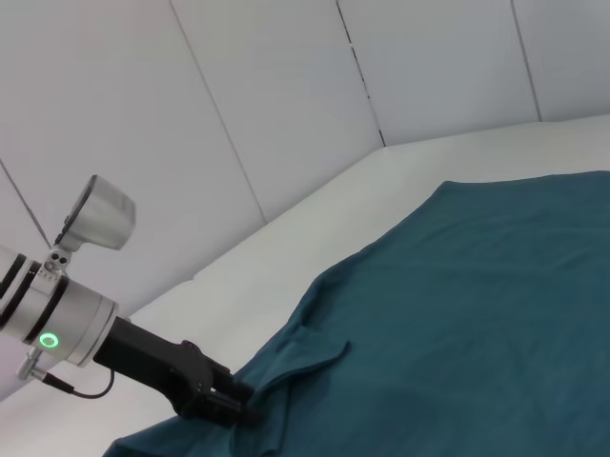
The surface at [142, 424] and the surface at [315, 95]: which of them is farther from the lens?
surface at [315, 95]
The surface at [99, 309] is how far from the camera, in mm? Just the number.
483
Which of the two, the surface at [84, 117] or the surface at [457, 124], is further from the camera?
surface at [457, 124]
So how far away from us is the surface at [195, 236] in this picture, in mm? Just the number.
1089
